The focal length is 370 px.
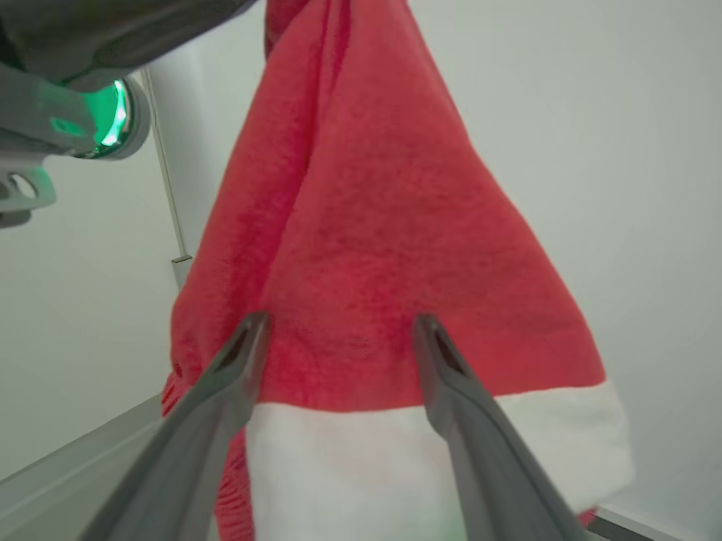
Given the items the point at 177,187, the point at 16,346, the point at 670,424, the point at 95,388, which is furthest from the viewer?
the point at 177,187

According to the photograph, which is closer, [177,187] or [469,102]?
[469,102]

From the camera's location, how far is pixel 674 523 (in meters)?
0.501

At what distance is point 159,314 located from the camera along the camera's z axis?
2.553ft

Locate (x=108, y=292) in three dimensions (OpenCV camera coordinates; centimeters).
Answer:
(-49.6, 4.3, 69.0)

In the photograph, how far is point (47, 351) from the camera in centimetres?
60.6

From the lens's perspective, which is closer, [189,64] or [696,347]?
[696,347]

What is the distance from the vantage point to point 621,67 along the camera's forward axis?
0.413m

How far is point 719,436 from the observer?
0.448m

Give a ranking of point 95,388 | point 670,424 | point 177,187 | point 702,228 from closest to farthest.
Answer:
1. point 702,228
2. point 670,424
3. point 95,388
4. point 177,187

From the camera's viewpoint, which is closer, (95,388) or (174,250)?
(95,388)

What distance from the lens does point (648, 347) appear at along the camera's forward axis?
0.472 m

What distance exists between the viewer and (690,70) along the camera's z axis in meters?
0.379

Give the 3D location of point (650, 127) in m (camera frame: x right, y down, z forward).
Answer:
(0.313, -0.155, 0.412)

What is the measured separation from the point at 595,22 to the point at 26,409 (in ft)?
3.271

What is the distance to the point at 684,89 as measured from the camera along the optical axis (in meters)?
0.387

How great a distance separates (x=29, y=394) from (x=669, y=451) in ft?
3.326

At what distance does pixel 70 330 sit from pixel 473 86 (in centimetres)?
78.0

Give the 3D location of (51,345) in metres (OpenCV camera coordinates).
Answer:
(-0.555, 0.132, 0.611)

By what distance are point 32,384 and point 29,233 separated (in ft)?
0.866

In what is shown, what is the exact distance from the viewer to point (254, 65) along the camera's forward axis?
2.319 feet

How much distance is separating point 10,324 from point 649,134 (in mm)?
936
